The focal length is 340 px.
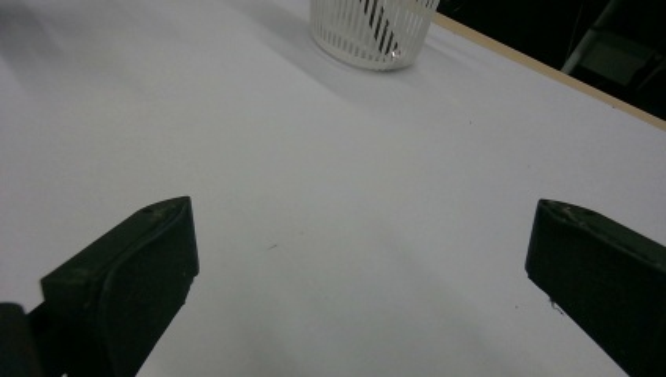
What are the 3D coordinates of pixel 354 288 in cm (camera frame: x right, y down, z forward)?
(1.2, 5.4, 18.5)

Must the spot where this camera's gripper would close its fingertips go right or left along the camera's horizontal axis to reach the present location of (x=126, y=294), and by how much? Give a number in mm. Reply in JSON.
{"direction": "left", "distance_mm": 45}

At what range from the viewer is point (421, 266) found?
200 mm

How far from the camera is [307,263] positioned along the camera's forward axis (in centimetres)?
19.1

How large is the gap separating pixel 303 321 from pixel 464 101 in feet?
0.863

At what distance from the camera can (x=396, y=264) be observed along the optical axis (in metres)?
0.198

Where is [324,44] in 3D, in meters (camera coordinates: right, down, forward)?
(-0.008, -0.147, 0.350)

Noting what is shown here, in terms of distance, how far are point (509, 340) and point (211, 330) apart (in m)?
0.150

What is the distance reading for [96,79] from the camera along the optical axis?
0.916 ft

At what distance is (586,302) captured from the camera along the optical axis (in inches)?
2.58

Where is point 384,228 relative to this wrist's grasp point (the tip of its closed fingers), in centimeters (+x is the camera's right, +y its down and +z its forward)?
(2.4, 1.9, 10.3)

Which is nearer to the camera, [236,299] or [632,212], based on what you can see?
[236,299]

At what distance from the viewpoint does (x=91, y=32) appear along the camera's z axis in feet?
1.075

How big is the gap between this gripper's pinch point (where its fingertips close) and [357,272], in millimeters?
89

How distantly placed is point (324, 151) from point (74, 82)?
211mm

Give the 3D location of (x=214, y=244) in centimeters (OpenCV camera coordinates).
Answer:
(-6.6, 3.2, 19.1)

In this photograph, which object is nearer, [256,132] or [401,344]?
[401,344]

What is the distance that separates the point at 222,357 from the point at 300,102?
0.207 m

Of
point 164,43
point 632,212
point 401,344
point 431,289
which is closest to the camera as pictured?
point 401,344

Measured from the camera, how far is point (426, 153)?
0.271 metres

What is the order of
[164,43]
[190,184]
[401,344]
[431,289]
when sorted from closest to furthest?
[401,344] → [431,289] → [190,184] → [164,43]

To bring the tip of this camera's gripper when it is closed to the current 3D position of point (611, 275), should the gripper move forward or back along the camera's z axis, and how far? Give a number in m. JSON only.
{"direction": "back", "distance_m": 0.052}

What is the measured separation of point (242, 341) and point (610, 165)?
32.4 centimetres

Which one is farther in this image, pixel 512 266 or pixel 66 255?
pixel 512 266

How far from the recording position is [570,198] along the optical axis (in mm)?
257

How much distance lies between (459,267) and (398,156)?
0.098 m

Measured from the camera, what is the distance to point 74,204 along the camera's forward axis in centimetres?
19.6
